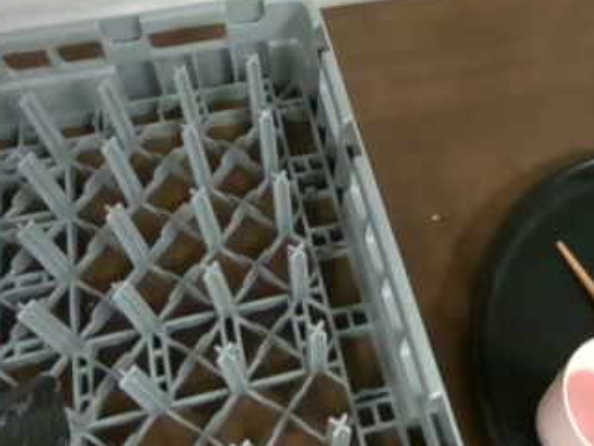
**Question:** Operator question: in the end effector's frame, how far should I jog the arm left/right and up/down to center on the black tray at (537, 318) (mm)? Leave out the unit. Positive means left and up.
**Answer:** -130, -211

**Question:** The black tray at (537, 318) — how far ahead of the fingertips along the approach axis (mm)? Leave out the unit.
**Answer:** 293

